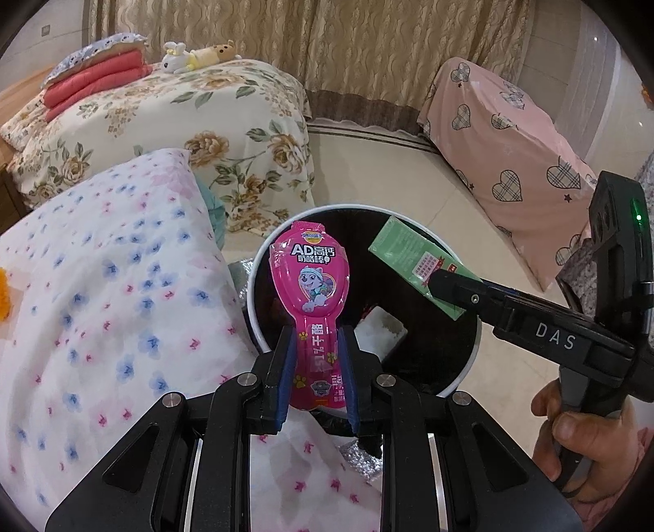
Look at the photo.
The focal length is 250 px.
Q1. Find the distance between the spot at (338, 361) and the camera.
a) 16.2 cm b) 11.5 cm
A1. b)

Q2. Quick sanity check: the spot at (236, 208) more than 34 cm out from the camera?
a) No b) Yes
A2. b)

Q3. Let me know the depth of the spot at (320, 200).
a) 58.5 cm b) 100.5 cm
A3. b)

